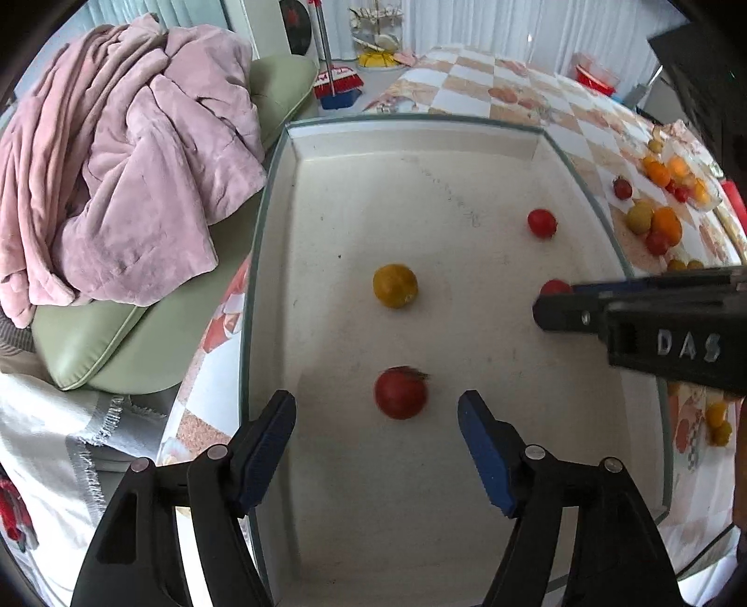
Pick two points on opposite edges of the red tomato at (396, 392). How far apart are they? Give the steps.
Actual span ≈ 2.2 cm
Edges: (374, 392), (427, 392)
Apparent span = 427 - 374 = 53 px
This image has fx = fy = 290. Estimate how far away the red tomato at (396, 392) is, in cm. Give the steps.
Distance from the camera = focal length × actual span / apparent span = 290 × 2.2 / 53 = 12.0 cm
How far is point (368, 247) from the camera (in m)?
0.16
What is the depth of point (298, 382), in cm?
13.6
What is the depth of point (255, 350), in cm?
11.7
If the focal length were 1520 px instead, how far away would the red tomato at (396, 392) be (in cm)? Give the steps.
Distance from the camera = focal length × actual span / apparent span = 1520 × 2.2 / 53 = 63.1 cm
